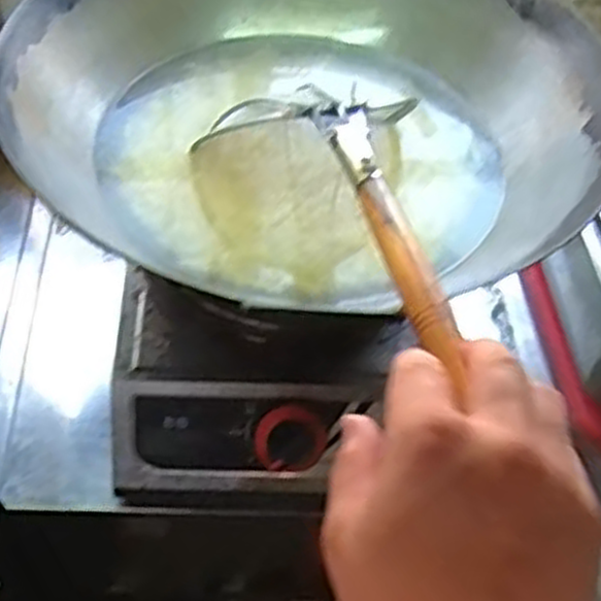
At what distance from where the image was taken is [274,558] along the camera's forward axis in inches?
37.16

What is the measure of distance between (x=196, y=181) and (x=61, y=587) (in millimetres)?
450

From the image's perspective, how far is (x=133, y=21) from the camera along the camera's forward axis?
777mm

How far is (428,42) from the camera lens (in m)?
0.795

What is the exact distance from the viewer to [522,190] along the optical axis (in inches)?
26.81

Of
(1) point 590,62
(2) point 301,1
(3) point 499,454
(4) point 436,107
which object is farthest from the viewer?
(2) point 301,1

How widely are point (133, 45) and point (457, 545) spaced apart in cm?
63.7

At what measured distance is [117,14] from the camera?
76.5cm

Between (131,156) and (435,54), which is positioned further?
(435,54)

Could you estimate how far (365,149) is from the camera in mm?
572

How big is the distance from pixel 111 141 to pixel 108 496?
315 millimetres

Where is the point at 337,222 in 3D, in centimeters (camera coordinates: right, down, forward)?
(3.0, -6.6, 69.2)

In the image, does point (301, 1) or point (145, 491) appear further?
point (301, 1)

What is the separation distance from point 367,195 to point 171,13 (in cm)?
38.1

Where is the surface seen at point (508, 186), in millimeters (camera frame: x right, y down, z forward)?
(170, -95, 697)

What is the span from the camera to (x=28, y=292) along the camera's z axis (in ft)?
2.981

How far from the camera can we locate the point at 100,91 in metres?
0.736

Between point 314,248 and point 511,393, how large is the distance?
0.392 metres

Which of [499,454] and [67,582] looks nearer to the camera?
[499,454]

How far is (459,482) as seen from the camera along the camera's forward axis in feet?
0.891

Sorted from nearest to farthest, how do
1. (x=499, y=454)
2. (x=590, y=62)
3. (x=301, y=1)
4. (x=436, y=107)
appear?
(x=499, y=454)
(x=590, y=62)
(x=436, y=107)
(x=301, y=1)

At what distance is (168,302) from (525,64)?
37.5cm

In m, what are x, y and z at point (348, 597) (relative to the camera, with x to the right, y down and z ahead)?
(0.015, 0.096, 0.273)
